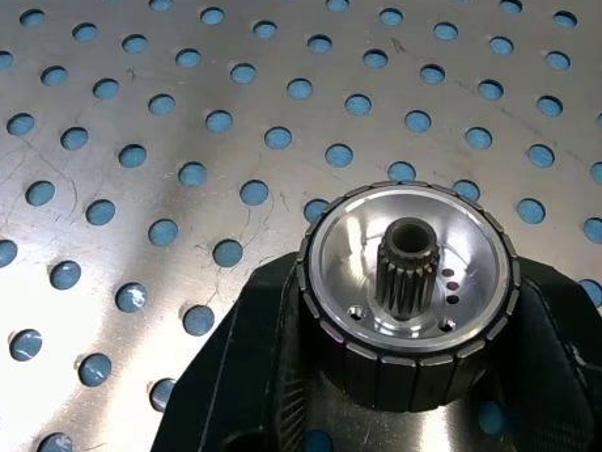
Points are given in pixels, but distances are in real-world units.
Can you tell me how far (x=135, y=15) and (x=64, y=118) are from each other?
0.04 meters

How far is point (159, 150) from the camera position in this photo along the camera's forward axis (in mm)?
130

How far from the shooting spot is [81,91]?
5.47 inches

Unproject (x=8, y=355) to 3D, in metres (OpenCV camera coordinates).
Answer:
(-0.060, 0.027, 0.110)

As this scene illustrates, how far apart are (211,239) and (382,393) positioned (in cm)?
5.2

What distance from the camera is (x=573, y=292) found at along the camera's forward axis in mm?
75

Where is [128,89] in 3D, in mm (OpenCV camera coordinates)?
(-45, -36, 138)

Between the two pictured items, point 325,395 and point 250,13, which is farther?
point 250,13

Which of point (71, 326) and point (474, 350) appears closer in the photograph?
point (474, 350)

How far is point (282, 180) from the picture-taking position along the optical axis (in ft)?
0.41

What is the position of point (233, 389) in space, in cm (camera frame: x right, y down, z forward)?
(-0.8, 2.0, 6.5)

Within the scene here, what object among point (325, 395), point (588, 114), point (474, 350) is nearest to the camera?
point (474, 350)

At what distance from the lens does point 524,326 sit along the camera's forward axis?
7.8cm

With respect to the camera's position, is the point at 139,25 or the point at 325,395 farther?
the point at 139,25

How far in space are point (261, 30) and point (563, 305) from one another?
111mm

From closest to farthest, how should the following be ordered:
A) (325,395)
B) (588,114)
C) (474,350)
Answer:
(474,350) < (325,395) < (588,114)

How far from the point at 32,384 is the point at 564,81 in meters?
0.15

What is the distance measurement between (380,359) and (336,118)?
0.228 feet

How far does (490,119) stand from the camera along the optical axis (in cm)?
13.0

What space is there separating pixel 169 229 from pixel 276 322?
0.183ft

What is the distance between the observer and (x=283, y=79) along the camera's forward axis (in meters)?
0.14

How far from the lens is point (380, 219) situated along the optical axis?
92 millimetres

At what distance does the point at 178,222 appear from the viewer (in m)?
0.12
